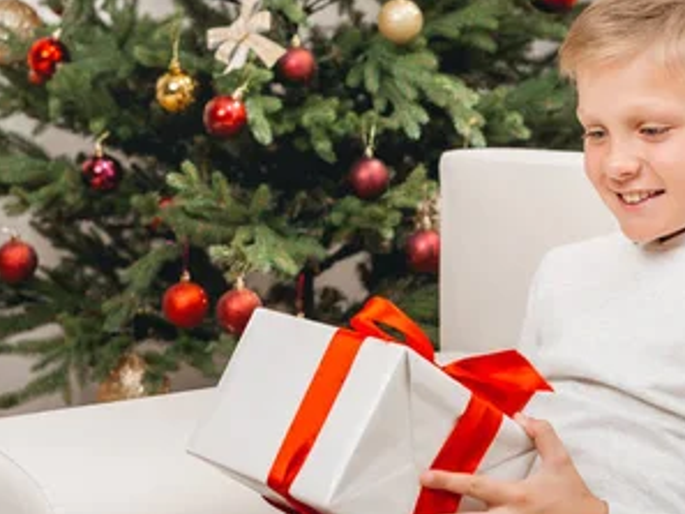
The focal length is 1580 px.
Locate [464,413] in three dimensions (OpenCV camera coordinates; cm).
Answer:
(10, 13, 126)

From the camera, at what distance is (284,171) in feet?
8.60

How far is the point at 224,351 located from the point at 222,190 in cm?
29

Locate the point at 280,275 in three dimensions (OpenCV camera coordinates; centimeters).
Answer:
(-10, 3, 261)

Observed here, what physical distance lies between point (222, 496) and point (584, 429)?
1.31 ft

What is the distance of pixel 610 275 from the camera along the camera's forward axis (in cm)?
152

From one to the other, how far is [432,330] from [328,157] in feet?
1.13

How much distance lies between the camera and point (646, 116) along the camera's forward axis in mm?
1400

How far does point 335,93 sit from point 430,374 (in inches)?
54.1

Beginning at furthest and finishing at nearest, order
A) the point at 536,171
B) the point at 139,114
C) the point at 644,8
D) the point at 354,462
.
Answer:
1. the point at 139,114
2. the point at 536,171
3. the point at 644,8
4. the point at 354,462

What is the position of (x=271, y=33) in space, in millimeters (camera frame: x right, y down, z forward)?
(-113, -353, 2503)

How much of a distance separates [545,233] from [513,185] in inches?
3.4

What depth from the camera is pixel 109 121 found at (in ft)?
8.32

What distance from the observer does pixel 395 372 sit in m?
1.21

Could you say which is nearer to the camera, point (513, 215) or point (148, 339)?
point (513, 215)

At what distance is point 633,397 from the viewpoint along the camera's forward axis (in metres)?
1.42

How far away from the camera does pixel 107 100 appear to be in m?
2.50

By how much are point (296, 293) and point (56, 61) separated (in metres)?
0.56

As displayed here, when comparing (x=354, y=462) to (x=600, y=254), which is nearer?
(x=354, y=462)

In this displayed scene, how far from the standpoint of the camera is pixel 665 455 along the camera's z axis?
1.38m

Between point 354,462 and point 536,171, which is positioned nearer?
point 354,462

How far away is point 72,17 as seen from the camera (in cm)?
257

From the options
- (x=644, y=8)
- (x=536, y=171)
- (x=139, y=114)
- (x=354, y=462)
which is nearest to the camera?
(x=354, y=462)
